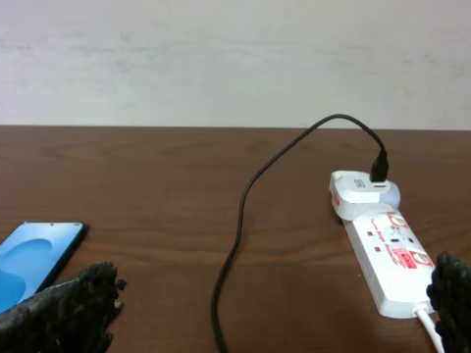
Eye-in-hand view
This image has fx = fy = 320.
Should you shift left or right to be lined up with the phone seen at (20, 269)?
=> Left
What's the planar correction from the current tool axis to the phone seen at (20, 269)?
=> Left by 23.3 cm / down by 13.3 cm
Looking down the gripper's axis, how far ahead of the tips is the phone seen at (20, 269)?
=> ~16.1 cm
